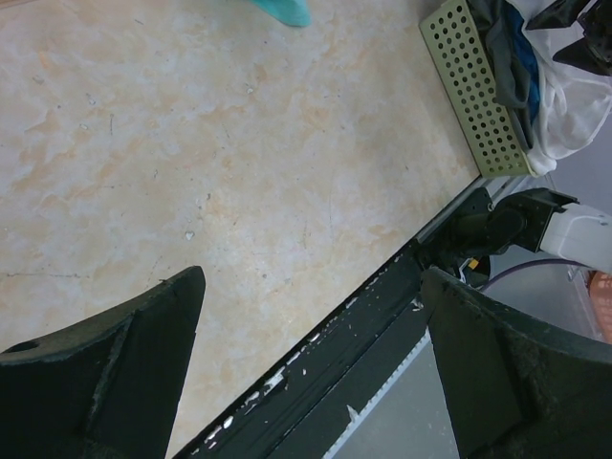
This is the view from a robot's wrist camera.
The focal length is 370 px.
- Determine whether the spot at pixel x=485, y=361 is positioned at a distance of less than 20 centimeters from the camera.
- yes
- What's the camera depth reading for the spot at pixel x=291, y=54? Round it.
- 44 centimeters
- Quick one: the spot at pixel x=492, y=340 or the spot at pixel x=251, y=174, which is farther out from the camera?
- the spot at pixel x=251, y=174
